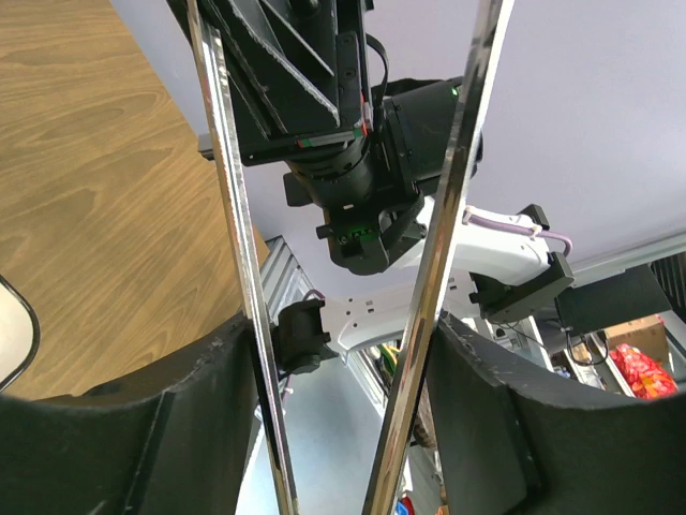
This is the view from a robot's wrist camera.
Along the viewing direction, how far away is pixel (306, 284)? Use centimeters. 89.7 cm
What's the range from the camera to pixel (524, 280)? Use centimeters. 43.7 cm
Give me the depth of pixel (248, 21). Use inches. 4.8 in
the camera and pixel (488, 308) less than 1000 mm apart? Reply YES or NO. YES
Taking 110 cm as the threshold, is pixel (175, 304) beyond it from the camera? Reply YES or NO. NO
